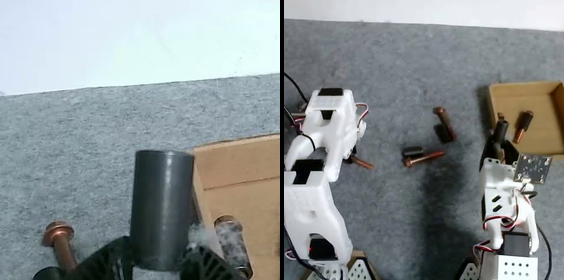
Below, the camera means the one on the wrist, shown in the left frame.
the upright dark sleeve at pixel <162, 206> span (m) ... 0.037
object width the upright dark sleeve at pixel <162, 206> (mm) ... 19
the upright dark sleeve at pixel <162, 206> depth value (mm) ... 120
